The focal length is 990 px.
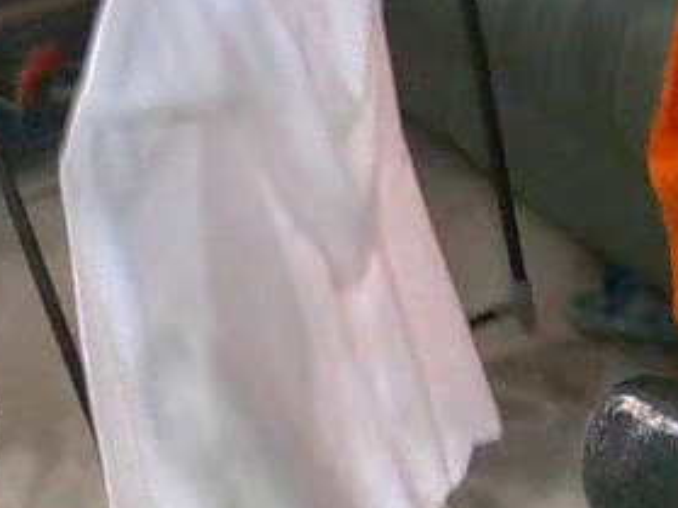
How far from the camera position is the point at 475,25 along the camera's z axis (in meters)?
1.099

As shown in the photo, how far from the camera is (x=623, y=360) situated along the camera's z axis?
113.0 centimetres

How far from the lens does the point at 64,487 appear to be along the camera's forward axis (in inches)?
41.10

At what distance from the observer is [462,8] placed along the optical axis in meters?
1.103

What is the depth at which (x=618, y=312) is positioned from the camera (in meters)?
1.193
